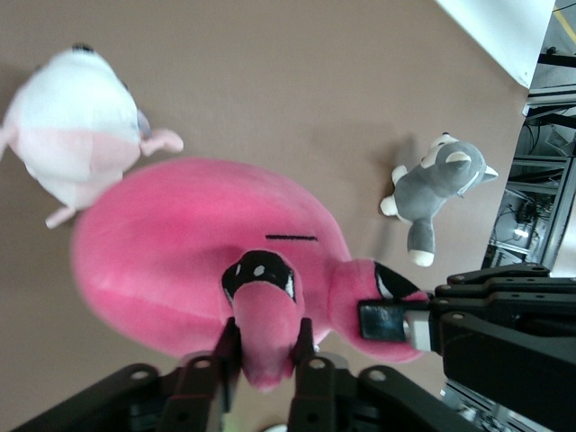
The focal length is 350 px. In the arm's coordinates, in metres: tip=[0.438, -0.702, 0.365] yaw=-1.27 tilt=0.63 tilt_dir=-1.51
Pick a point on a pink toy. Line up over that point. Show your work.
Pink toy: pixel (194, 243)
Spot straight below the gripper: (120, 219)
Error right in the picture ≈ -0.013 m (measured in the arm's xy plane; from this camera angle, the point appears right of the landing spot)
Error up in the picture ≈ 0.043 m (measured in the arm's xy plane; from this camera angle, the point appears below the landing spot)
Picture right, in the arm's axes = (cos(yaw), sin(yaw)) = (cos(-1.27), sin(-1.27)) = (0.296, -0.955)
Picture up, in the arm's axes = (-sin(yaw), cos(yaw)) = (0.955, 0.296)
Move = error right × picture right + error up × picture up = -0.013 × (0.296, -0.955) + 0.043 × (0.955, 0.296) = (0.037, 0.025) m
New position = tip + move = (0.438, -0.702) + (0.037, 0.025) = (0.475, -0.677) m
Length of the move = √(0.037² + 0.025²) = 0.045 m
Lined up before the move (within 0.02 m)? 0.045 ≥ 0.02, so no
